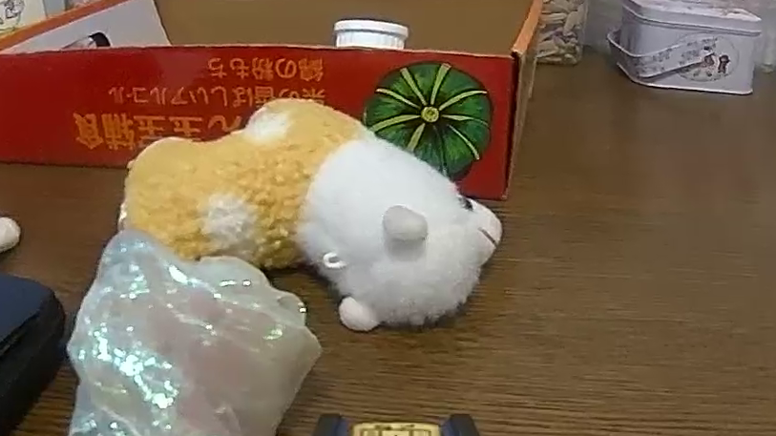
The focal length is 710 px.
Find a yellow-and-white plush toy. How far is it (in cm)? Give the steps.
Position in the image: (300, 185)
Opposite edges: (287, 266), (350, 117)
Apparent size = sqrt((350 - 287)**2 + (266 - 117)**2) = 162 px
Physical size ~ 6.1 cm
Distance from the camera = focal length * physical size / apparent size = 710 * 6.1 / 162 = 26.7 cm
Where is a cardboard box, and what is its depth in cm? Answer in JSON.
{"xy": [119, 73], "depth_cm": 33.8}
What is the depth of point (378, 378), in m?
0.224
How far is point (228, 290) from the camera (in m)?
0.173
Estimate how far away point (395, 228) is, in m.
0.218
